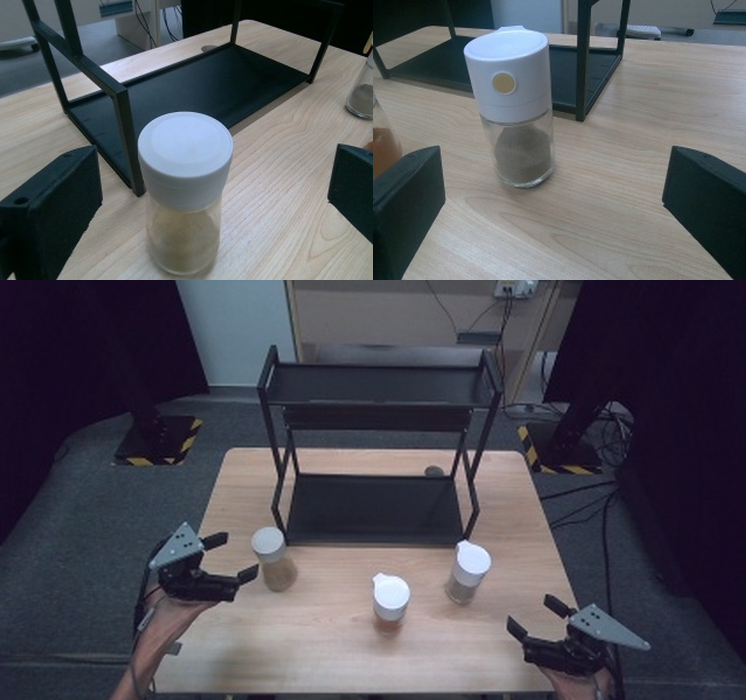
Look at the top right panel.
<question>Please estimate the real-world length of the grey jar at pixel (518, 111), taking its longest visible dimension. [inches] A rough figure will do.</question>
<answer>Along its longest axis, the grey jar at pixel (518, 111) measures 5 inches.</answer>
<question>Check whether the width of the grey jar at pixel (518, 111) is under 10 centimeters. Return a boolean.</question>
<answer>True</answer>
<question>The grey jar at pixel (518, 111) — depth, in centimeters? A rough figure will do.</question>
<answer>The camera is separated from the grey jar at pixel (518, 111) by 18 centimeters.</answer>
